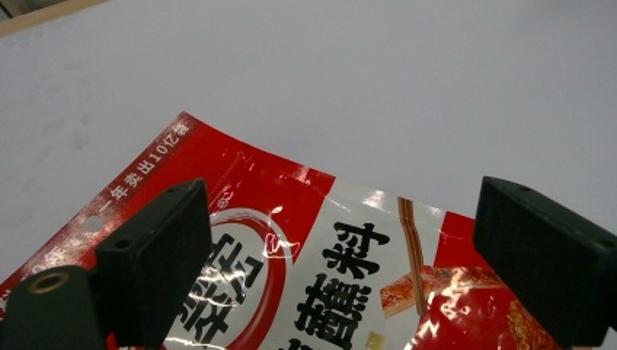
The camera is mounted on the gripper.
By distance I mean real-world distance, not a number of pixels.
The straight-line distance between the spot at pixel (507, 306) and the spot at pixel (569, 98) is 16 cm.
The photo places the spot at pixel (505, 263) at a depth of 8 cm.
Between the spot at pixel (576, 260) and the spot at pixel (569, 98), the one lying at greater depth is the spot at pixel (569, 98).
